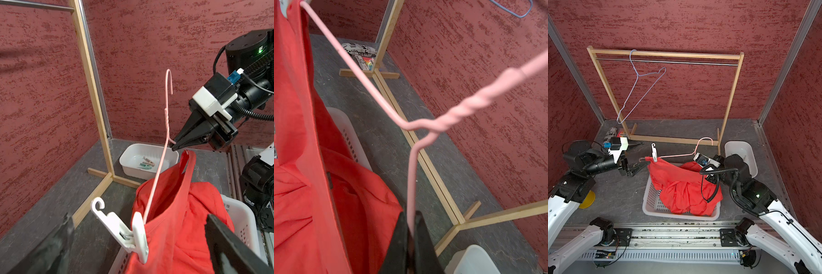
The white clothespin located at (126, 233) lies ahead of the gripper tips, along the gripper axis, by 0.024 m.
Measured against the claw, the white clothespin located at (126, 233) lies left.
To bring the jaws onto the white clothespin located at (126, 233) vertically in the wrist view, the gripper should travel 0.048 m down.
